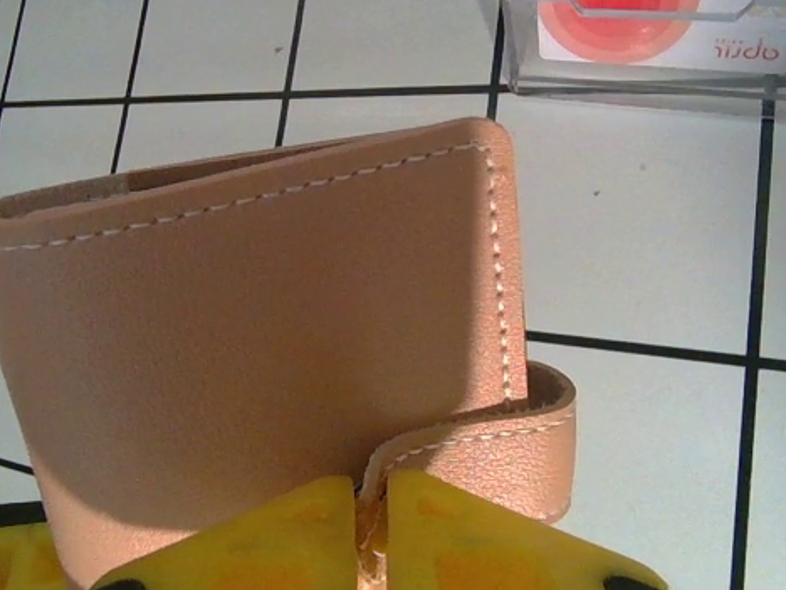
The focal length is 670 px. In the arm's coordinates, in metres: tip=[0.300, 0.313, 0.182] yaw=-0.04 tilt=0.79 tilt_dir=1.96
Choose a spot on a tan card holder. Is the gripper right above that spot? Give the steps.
Tan card holder: at (224, 331)
Going straight down, the gripper lands at: (551, 458)
Gap right in the picture ≈ -0.008 m
Gap up in the picture ≈ 0.023 m
Picture right, in the arm's axes = (cos(yaw), sin(yaw)) = (cos(-0.04), sin(-0.04)) = (0.999, -0.040)
Picture up, in the arm's axes = (-sin(yaw), cos(yaw)) = (0.040, 0.999)
Move = gap right · picture right + gap up · picture up = -0.008 · (0.999, -0.040) + 0.023 · (0.040, 0.999) = (-0.007, 0.023) m
Target = tip + move = (0.300, 0.313) + (-0.007, 0.023) = (0.293, 0.336) m
Distance to move = √((-0.007)² + 0.023²) = 0.024 m
Lined up (within 0.02 m)? 0.024 ≥ 0.02, so no
